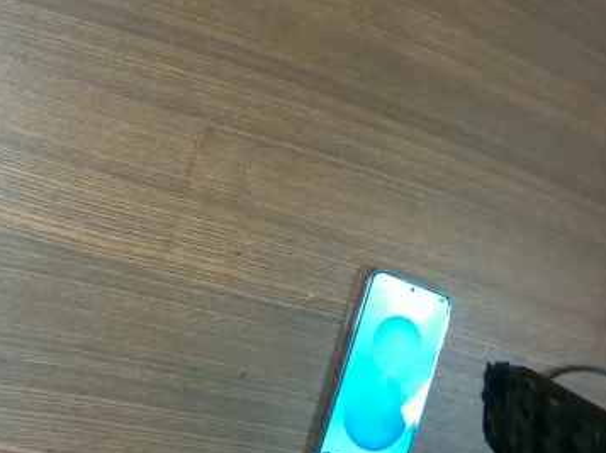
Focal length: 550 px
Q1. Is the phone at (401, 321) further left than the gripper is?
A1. No

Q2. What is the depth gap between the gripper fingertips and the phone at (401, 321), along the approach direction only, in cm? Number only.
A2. 24.3

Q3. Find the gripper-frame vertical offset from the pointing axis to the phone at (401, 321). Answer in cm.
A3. down: 18.0

